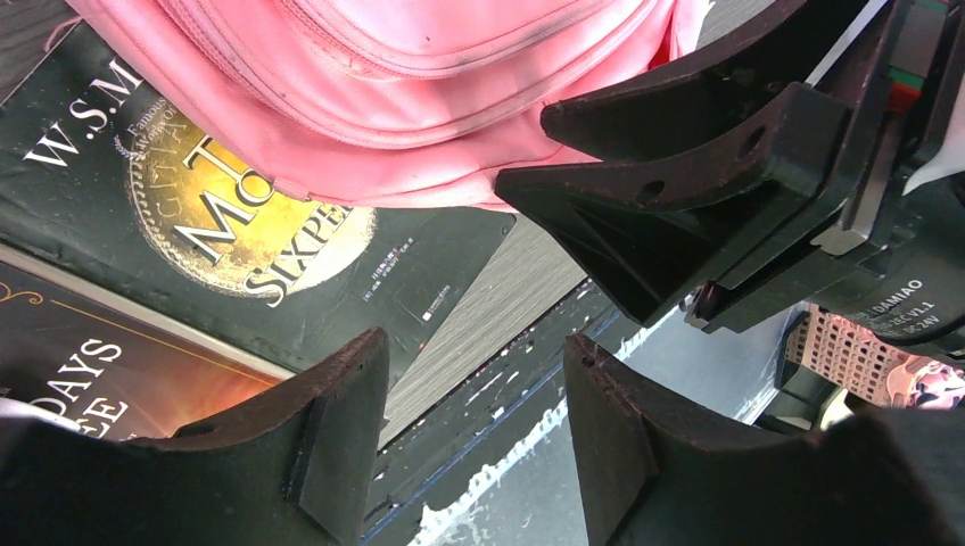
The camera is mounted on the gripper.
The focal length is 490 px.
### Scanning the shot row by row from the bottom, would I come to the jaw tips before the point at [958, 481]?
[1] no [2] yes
1

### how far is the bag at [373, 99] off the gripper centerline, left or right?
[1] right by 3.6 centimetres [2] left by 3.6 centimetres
2

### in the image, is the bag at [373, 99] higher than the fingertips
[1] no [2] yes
2

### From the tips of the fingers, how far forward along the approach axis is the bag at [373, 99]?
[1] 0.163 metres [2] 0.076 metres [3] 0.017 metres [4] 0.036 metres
2

